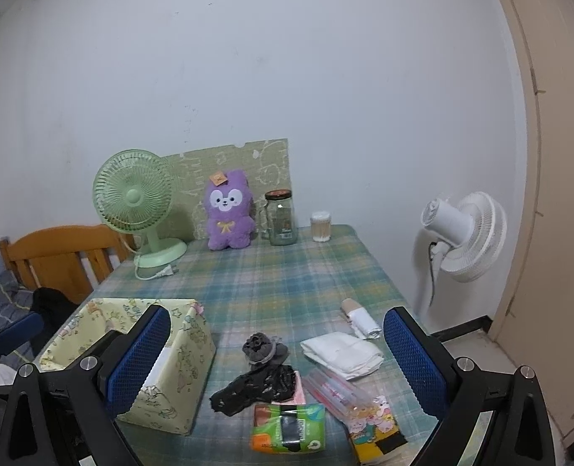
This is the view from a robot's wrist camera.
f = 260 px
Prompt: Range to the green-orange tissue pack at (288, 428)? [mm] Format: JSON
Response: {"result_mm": 197}

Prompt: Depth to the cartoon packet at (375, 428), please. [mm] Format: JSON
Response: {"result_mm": 189}

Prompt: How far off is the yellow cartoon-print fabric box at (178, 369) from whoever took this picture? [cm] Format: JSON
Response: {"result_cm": 22.1}

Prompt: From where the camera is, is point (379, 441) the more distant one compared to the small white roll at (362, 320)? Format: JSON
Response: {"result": false}

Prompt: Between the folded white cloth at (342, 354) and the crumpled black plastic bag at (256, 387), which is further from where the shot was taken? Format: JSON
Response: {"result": "folded white cloth"}

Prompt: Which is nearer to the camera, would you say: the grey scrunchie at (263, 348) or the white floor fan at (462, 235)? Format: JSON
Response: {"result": "grey scrunchie"}

